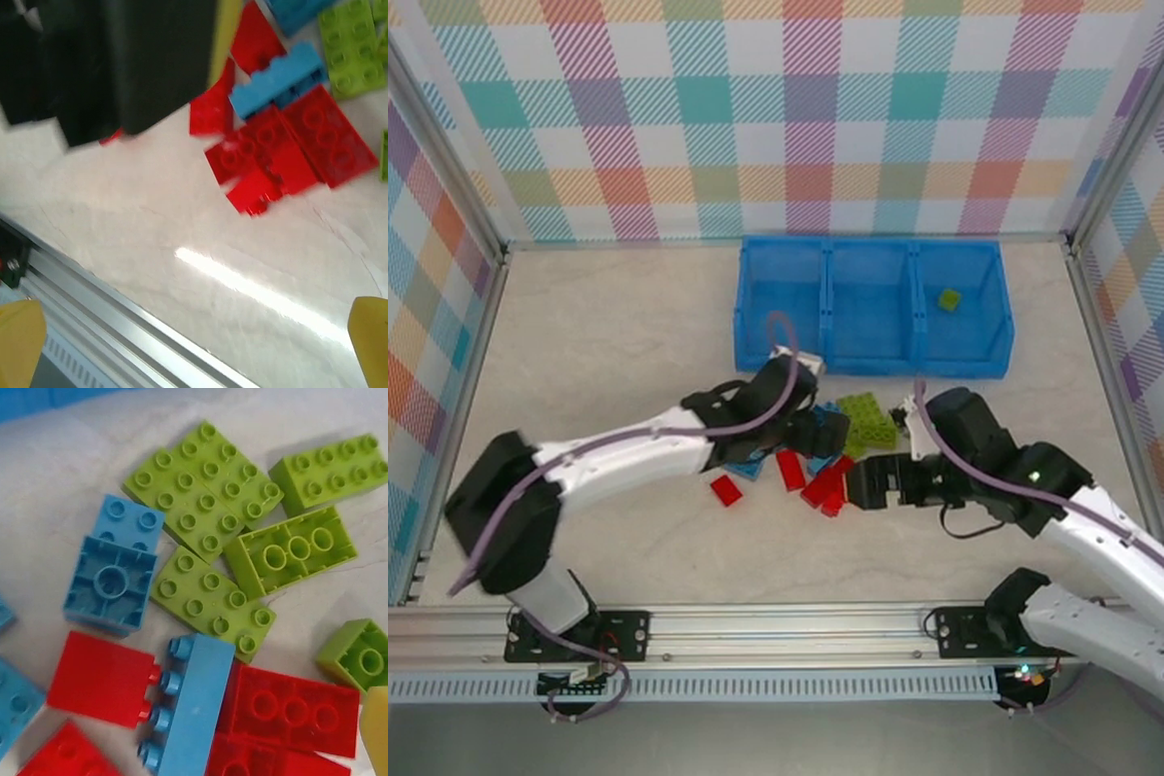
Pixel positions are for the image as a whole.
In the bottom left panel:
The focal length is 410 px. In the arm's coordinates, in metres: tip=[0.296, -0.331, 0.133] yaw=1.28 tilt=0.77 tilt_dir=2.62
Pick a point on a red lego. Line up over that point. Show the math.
Red lego: pixel (74, 771)
Going straight down, the gripper lands at: (116, 694)
Error right in the picture ~ -0.016 m
Error up in the picture ~ -0.031 m
Picture right, in the arm's axes = (cos(yaw), sin(yaw)) = (cos(1.28), sin(1.28)) = (0.287, 0.958)
Picture up, in the arm's axes = (-sin(yaw), cos(yaw)) = (-0.958, 0.287)
Move = error right * picture right + error up * picture up = -0.016 * (0.287, 0.958) + (-0.031) * (-0.958, 0.287) = (0.025, -0.024) m
Target = tip + move = (0.296, -0.331) + (0.025, -0.024) = (0.321, -0.355) m
Length of the move = sqrt(0.025**2 + (-0.024)**2) = 0.035 m
Lined up already (within 0.02 m)? 0.035 >= 0.02, so no
